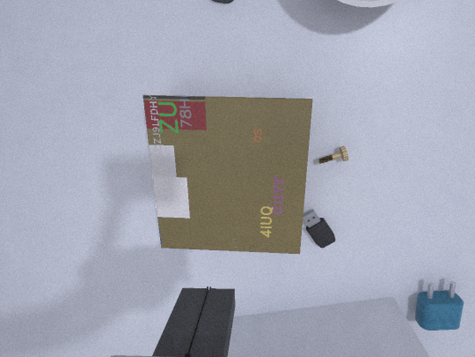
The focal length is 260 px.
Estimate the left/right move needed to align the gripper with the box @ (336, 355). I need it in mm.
84 mm to the right.

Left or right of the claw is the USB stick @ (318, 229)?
Right.

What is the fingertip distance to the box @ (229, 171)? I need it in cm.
8.4 cm.

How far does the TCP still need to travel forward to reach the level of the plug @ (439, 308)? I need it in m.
0.093 m.

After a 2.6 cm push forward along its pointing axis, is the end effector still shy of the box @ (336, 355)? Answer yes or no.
Yes.

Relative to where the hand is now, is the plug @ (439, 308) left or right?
Right.

